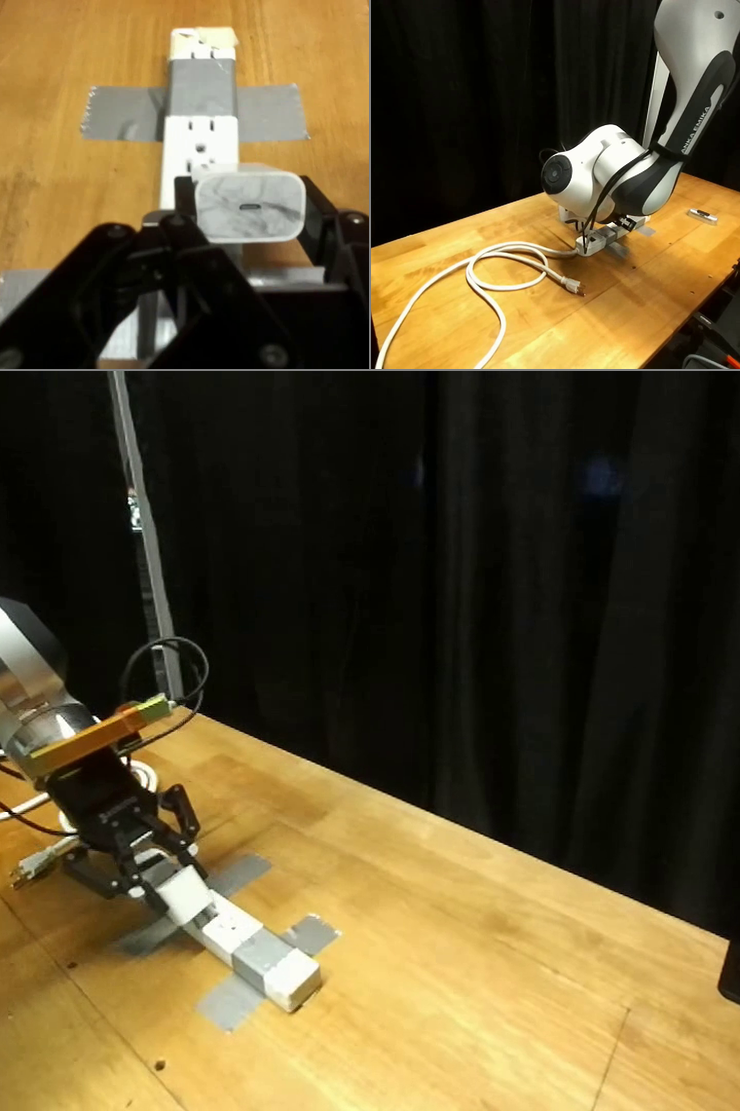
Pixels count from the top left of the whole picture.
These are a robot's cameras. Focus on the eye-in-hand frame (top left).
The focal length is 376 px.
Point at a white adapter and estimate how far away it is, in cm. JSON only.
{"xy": [250, 228], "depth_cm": 14.9}
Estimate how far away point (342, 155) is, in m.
0.25
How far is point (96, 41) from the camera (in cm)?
31.8
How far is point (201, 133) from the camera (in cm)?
22.7
